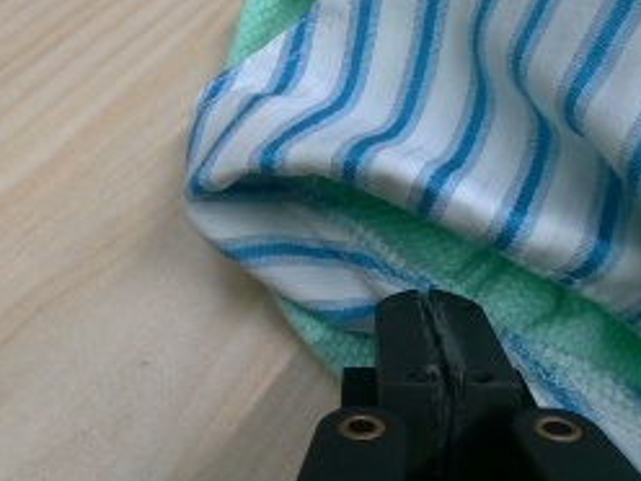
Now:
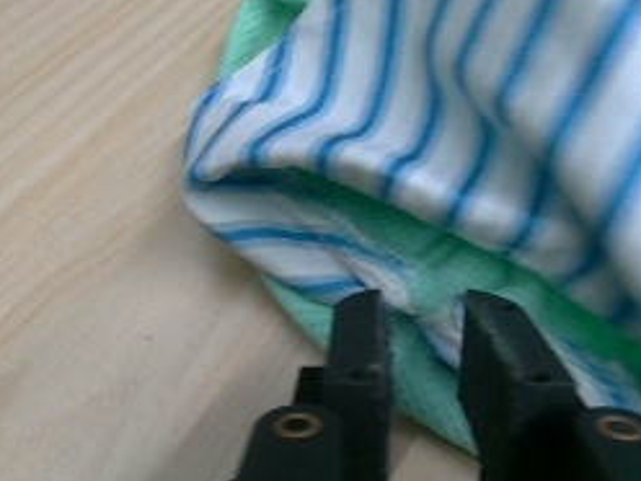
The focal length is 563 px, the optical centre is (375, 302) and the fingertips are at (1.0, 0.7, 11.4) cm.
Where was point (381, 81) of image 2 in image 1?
[417, 72]
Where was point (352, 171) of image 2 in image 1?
[385, 182]
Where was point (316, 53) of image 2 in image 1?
[341, 37]
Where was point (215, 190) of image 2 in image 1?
[222, 199]
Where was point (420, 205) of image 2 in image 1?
[466, 224]
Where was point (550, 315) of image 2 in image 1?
[612, 353]
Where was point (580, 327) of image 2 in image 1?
out of view
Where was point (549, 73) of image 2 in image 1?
[636, 68]
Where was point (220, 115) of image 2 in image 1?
[230, 109]
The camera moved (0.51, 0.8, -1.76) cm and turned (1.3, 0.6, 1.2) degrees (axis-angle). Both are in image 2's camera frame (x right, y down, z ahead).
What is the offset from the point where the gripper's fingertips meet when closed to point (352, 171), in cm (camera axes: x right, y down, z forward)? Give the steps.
Match in image 1: (385, 182)
Lens distortion: small
Without the rotation = (385, 182) rotated by (-1.3, -0.6, -1.2) degrees = (377, 195)
Shift in x = 377 - 352 = 25 px
Pixels from centre = 377 - 375 = 2 px
Depth = (focal length * move right - pixels from centre * move ahead) / shift = (563 * 0.51 - 2 * (-1.76)) / 25 = (287.13 - (-3.52)) / 25 = 290.65 / 25 = 11.6 cm
Right of the camera = (x - centre x) * depth / focal length = (352 - 375) * 11.6 / 563 = -0.5 cm
Down from the camera = (y - centre y) * depth / focal length = (171 - 302) * 11.6 / 563 = -2.7 cm
From the fingertips = (right, down, depth) - fingertips = (-0.5, -2.7, 11.6) - (1.0, 0.7, 11.4) = (-1.5, -3.4, 0.2) cm
Between the fingers? no
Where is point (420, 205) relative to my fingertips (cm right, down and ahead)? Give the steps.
Match in image 1: (466, 224)
Lens distortion: small
Without the rotation = (466, 224) rotated by (-1.3, -0.6, -1.2) degrees = (458, 235)
Shift in x = 458 - 420 = 38 px
Pixels from centre = 458 - 375 = 83 px
Depth = (focal length * move right - pixels from centre * move ahead) / shift = (563 * 0.51 - 83 * (-1.76)) / 38 = (287.13 - (-146.08)) / 38 = 433.21 / 38 = 11.4 cm
Right of the camera = (x - centre x) * depth / focal length = (420 - 375) * 11.4 / 563 = 0.9 cm
Down from the camera = (y - centre y) * depth / focal length = (205 - 302) * 11.4 / 563 = -2.0 cm
From the fingertips = (right, down, depth) - fingertips = (0.9, -2.0, 11.4) - (1.0, 0.7, 11.4) = (-0.1, -2.7, 0.0) cm
Between the fingers? no
